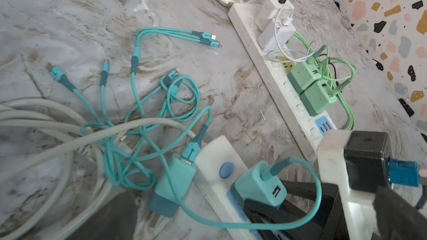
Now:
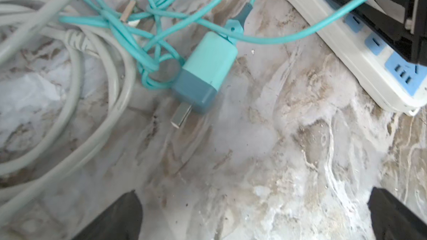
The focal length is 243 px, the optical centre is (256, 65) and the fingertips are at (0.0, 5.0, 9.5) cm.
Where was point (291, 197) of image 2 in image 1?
out of view
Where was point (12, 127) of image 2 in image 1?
[31, 191]
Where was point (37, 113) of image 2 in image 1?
[53, 182]
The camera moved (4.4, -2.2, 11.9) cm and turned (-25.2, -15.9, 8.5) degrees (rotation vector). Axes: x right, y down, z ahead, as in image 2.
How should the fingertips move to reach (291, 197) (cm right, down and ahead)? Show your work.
In image 1: out of view, so can't triangulate
Estimated depth: about 18.5 cm
Right of the camera: about 2.7 cm
Down from the camera: about 9.4 cm
From the fingertips = (right, down, depth) - fingertips = (2.7, 9.4, 18.5) - (0.0, 5.0, 9.5) = (2.7, 4.4, 9.0) cm
Is that point where the fingertips would close? no
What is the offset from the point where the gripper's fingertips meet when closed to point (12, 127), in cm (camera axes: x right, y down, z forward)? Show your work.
In image 1: (31, 191)
Lens distortion: small
Corrected for the turn = (31, 191) rotated by (25.2, 15.9, -8.5) degrees = (158, 83)
Shift in x = 158 - 12 = 146 px
Pixels from centre = 158 - 256 = -98 px
Depth = (focal length * move right - pixels from centre * move ahead) / shift = (243 * 4.4 - (-98) * 11.9) / 146 = (1069.2 - (-1166.2)) / 146 = 2235.4 / 146 = 15.3 cm
Right of the camera: about -15.5 cm
Down from the camera: about 3.7 cm
From the fingertips = (right, down, depth) - fingertips = (-15.5, 3.7, 15.3) - (0.0, 5.0, 9.5) = (-15.5, -1.3, 5.8) cm
Is that point where the fingertips would close? no
